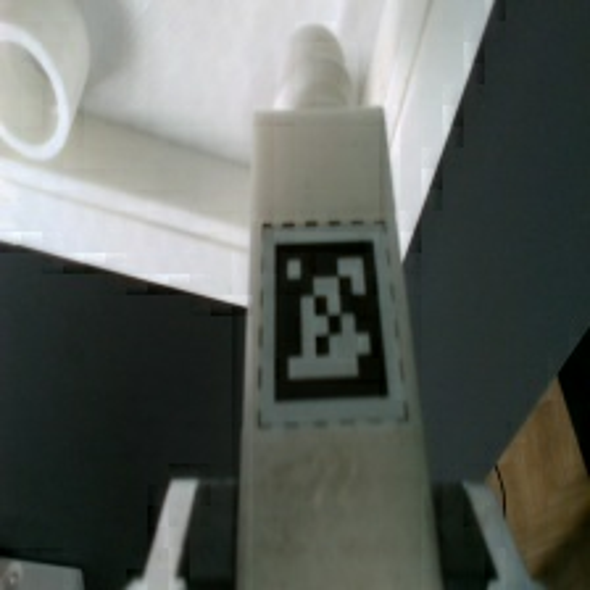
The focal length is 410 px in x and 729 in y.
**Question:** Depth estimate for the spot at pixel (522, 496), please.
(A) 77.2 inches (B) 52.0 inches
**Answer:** A

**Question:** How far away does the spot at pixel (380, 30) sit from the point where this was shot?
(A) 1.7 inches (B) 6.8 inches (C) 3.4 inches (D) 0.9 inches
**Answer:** B

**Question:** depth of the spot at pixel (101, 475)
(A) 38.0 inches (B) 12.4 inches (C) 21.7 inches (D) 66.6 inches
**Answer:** B

